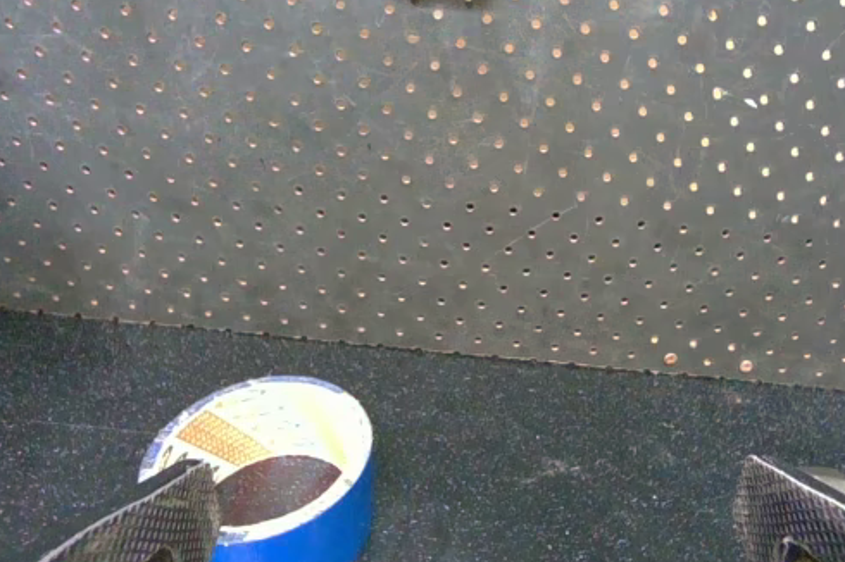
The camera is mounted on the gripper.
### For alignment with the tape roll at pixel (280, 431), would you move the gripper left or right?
left

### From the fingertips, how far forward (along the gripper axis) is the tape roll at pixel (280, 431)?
140 mm

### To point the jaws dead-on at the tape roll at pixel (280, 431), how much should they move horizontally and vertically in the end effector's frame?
102 mm to the left, then 118 mm down

